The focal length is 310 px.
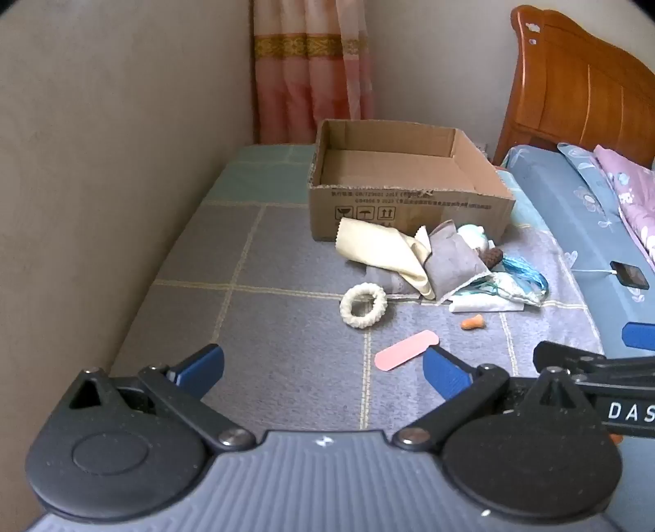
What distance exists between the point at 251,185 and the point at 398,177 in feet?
0.78

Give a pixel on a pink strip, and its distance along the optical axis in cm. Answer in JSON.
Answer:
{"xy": [405, 355], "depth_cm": 27.0}

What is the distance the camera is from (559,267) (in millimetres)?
344

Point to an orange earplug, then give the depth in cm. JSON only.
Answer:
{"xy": [472, 323], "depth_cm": 28.5}

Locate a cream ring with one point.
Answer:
(363, 306)

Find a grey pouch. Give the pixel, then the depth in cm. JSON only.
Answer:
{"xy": [455, 262], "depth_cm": 30.8}

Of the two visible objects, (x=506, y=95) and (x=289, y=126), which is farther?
(x=506, y=95)

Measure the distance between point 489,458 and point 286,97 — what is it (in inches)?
33.79

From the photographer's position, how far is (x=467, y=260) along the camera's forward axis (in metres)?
0.30

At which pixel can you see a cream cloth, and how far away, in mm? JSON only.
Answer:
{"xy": [381, 250], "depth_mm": 316}

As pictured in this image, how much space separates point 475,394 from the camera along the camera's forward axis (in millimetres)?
75

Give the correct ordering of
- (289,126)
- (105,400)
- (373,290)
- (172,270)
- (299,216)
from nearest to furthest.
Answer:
(105,400) < (373,290) < (172,270) < (299,216) < (289,126)

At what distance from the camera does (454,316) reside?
301 mm

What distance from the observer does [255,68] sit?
663mm

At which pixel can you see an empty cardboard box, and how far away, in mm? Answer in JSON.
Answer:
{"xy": [409, 192], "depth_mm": 319}

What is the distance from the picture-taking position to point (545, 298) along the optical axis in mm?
306

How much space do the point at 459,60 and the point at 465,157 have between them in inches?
33.21

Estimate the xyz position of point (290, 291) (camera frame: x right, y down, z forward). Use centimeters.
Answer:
(-3.7, 1.7, 32.7)

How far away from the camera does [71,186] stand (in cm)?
19.4

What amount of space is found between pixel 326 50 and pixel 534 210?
0.63 meters

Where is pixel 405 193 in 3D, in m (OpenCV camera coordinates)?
(0.089, -0.090, 0.320)

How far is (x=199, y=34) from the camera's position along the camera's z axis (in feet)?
1.18

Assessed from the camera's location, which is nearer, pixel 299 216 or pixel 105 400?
pixel 105 400
